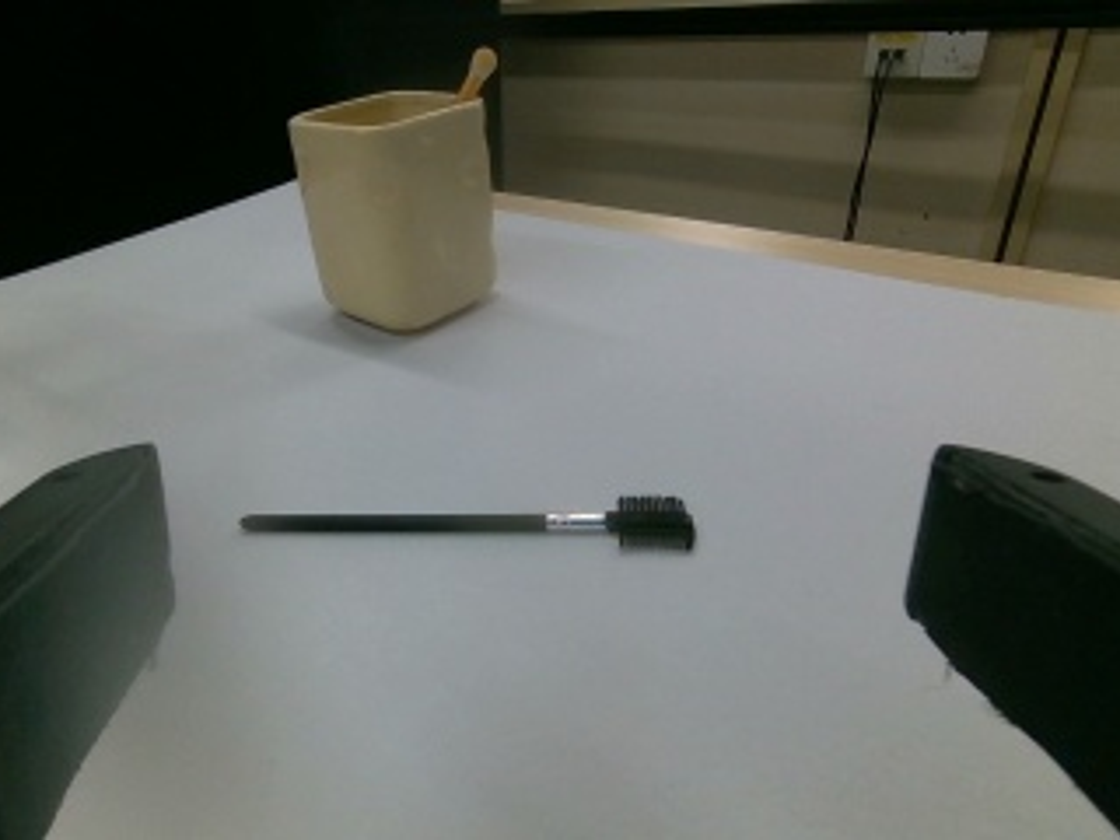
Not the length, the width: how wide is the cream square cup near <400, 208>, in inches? 4
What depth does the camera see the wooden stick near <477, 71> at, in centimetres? 38
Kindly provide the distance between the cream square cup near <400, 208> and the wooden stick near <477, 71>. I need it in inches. 3
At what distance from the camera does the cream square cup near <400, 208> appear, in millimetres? 374
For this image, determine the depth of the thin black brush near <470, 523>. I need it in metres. 0.27
